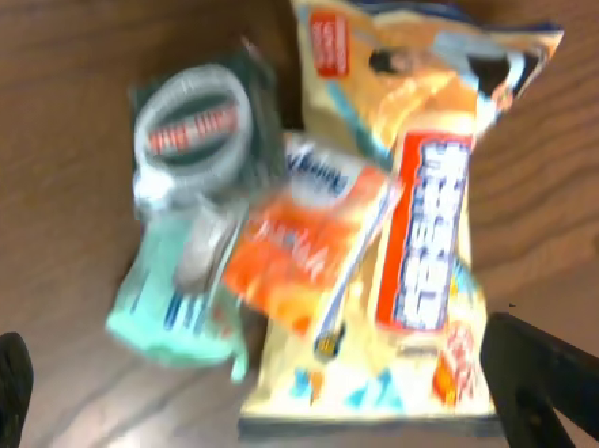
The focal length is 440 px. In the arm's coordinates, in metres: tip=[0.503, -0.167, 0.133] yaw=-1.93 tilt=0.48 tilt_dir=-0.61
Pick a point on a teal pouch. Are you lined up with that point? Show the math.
Teal pouch: at (170, 306)
Going straight down, the gripper lands at: (216, 287)
Gap right in the image ≈ -0.020 m
Gap up in the image ≈ -0.009 m
Image right, in the arm's axes = (cos(yaw), sin(yaw)) = (cos(-1.93), sin(-1.93)) = (-0.352, -0.936)
Image up, in the arm's axes = (-sin(yaw), cos(yaw)) = (0.936, -0.352)
Move = gap right · image right + gap up · image up = -0.020 · (-0.352, -0.936) + (-0.009) · (0.936, -0.352) = (-0.001, 0.022) m
Goal = tip + move = (0.503, -0.167) + (-0.001, 0.022) = (0.502, -0.145) m
Distance to move = √((-0.001)² + 0.022²) = 0.022 m
Lined up (within 0.02 m)? 0.022 ≥ 0.02, so no
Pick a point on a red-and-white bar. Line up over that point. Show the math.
Red-and-white bar: at (428, 231)
Going straight down, the gripper lands at: (216, 287)
Gap right in the image ≈ 0.081 m
Gap up in the image ≈ 0.025 m
Image right, in the arm's axes = (cos(yaw), sin(yaw)) = (cos(-1.93), sin(-1.93)) = (-0.352, -0.936)
Image up, in the arm's axes = (-sin(yaw), cos(yaw)) = (0.936, -0.352)
Move = gap right · image right + gap up · image up = 0.081 · (-0.352, -0.936) + 0.025 · (0.936, -0.352) = (-0.005, -0.085) m
Goal = tip + move = (0.503, -0.167) + (-0.005, -0.085) = (0.498, -0.252) m
Distance to move = √((-0.005)² + (-0.085)²) = 0.085 m
Already lined up (within 0.02 m)? 0.085 ≥ 0.02, so no
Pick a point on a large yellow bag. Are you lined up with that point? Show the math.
Large yellow bag: at (412, 82)
Going straight down, the gripper lands at: (216, 287)
Gap right in the image ≈ 0.071 m
Gap up in the image ≈ 0.083 m
Image right, in the arm's axes = (cos(yaw), sin(yaw)) = (cos(-1.93), sin(-1.93)) = (-0.352, -0.936)
Image up, in the arm's axes = (-sin(yaw), cos(yaw)) = (0.936, -0.352)
Move = gap right · image right + gap up · image up = 0.071 · (-0.352, -0.936) + 0.083 · (0.936, -0.352) = (0.053, -0.096) m
Goal = tip + move = (0.503, -0.167) + (0.053, -0.096) = (0.556, -0.263) m
Distance to move = √(0.053² + (-0.096)²) = 0.110 m
Lined up (within 0.02 m)? 0.110 ≥ 0.02, so no
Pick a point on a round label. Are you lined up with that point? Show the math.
Round label: at (201, 129)
Going straight down, the gripper lands at: (216, 287)
Gap right in the image ≈ -0.008 m
Gap up in the image ≈ 0.067 m
Image right, in the arm's axes = (cos(yaw), sin(yaw)) = (cos(-1.93), sin(-1.93)) = (-0.352, -0.936)
Image up, in the arm's axes = (-sin(yaw), cos(yaw)) = (0.936, -0.352)
Move = gap right · image right + gap up · image up = -0.008 · (-0.352, -0.936) + 0.067 · (0.936, -0.352) = (0.066, -0.016) m
Goal = tip + move = (0.503, -0.167) + (0.066, -0.016) = (0.569, -0.183) m
Distance to move = √(0.066² + (-0.016)²) = 0.068 m
Lined up (within 0.02 m)? 0.068 ≥ 0.02, so no
